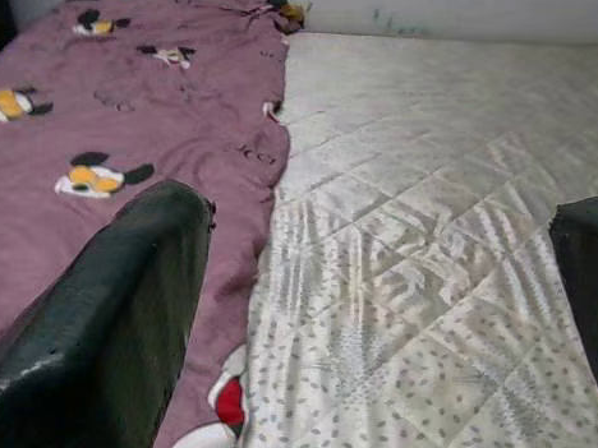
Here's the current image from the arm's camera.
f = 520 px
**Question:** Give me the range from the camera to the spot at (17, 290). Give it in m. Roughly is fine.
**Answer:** 0.60 m

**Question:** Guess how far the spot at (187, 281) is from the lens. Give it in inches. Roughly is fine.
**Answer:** 4 in

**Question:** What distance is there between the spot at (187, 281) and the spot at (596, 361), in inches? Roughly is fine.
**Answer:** 3 in

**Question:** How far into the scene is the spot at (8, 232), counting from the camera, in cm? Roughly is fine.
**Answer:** 68 cm

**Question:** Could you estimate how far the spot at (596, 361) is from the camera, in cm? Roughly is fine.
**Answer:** 9 cm

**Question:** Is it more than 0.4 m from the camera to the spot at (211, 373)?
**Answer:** Yes

